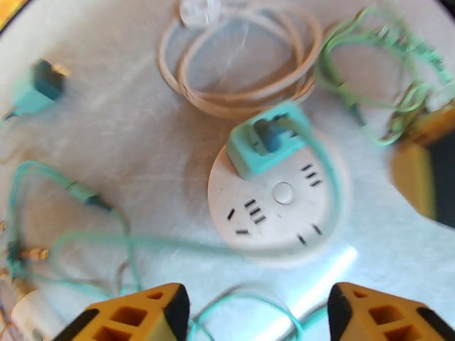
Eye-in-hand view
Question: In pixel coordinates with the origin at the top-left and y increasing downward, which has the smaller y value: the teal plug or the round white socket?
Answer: the teal plug

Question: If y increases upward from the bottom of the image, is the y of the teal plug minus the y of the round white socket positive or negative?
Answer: positive

